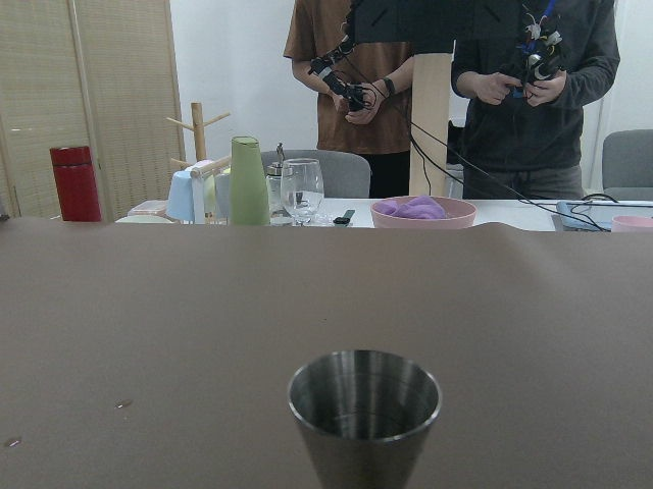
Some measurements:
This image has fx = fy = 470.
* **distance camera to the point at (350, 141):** 1.65 m.
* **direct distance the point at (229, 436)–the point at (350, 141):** 1.44 m.
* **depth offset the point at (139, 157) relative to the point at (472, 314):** 1.58 m.
